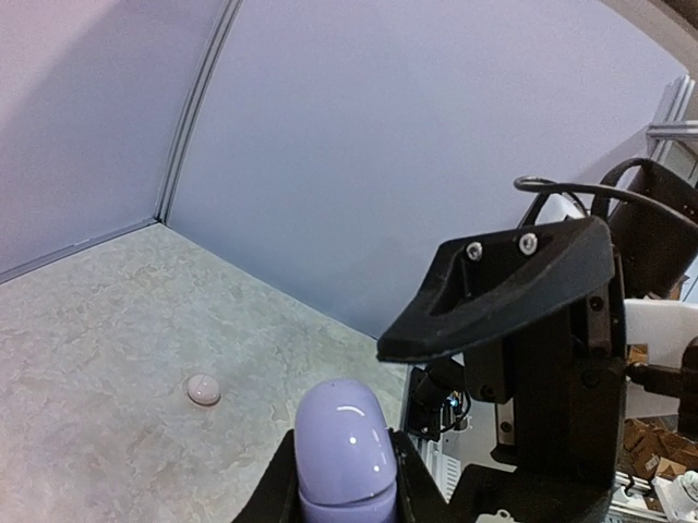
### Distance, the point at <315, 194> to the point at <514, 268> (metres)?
Close to 0.730 metres.

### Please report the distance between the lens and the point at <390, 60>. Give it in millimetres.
I'd estimate 704 millimetres.

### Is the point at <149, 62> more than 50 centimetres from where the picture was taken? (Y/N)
Y.

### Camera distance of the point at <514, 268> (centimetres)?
Estimated at 11.8 centimetres.

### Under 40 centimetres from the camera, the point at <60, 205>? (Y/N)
N.

